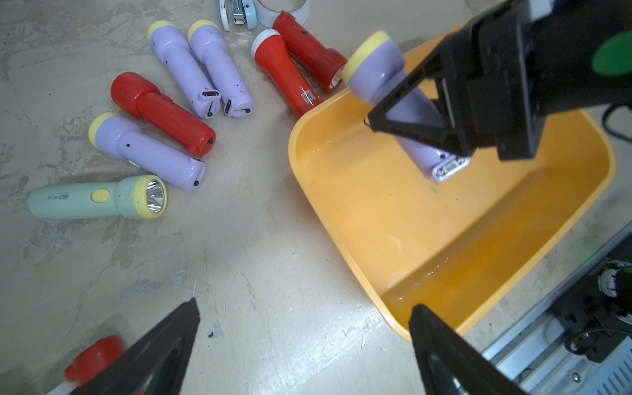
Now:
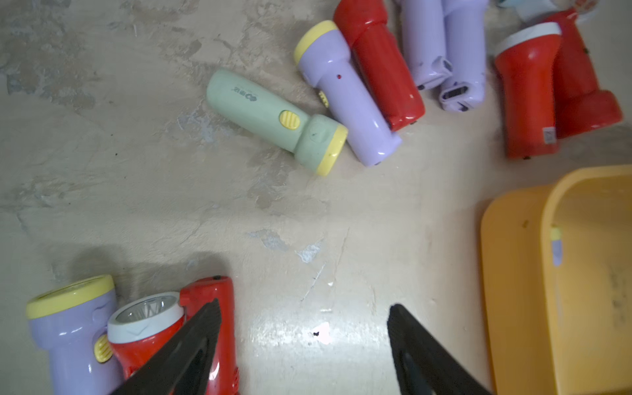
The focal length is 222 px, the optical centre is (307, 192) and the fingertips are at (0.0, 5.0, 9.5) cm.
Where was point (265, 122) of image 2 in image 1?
[84, 207]
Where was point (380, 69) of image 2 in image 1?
[165, 121]
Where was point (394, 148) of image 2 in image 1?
[197, 168]
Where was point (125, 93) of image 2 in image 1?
out of view
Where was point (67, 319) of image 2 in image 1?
out of view
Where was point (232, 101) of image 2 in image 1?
[51, 207]
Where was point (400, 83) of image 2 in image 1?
[181, 123]
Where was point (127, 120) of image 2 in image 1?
out of view
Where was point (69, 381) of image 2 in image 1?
out of view
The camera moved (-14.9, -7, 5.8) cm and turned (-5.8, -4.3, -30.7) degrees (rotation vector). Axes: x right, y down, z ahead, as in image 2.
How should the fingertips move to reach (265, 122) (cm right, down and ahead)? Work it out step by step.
In image 1: (84, 207)
Lens distortion: small
Corrected for the turn = (84, 207) rotated by (5.8, 4.3, 30.7) degrees = (138, 79)
Disparity in x = 138 - 265 = -127 px
Pixels from centre = 138 - 307 = -169 px
Depth = (focal length * move right - pixels from centre * move ahead) / disparity = (222 * (-14.9) - (-169) * 5.8) / (-127) = (-3307.8 - (-980.2)) / (-127) = -2327.6 / (-127) = 18.3 cm
Right of the camera: about -3.5 cm
Down from the camera: about -5.4 cm
From the fingertips = (right, down, depth) - fingertips = (-3.5, -5.4, 18.3) - (0.0, 5.0, 9.5) = (-3.5, -10.4, 8.8) cm
Between the fingers? no
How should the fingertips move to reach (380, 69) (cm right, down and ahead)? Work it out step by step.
In image 1: (165, 121)
Lens distortion: small
Corrected for the turn = (165, 121) rotated by (5.8, 4.3, 30.7) degrees = (242, 39)
Disparity in x = 242 - 380 = -138 px
Pixels from centre = 242 - 307 = -65 px
Depth = (focal length * move right - pixels from centre * move ahead) / disparity = (222 * (-14.9) - (-65) * 5.8) / (-138) = (-3307.8 - (-377)) / (-138) = -2930.8 / (-138) = 21.2 cm
Right of the camera: about 7.1 cm
Down from the camera: about -11.0 cm
From the fingertips = (right, down, depth) - fingertips = (7.1, -11.0, 21.2) - (0.0, 5.0, 9.5) = (7.1, -16.0, 11.7) cm
Between the fingers? no
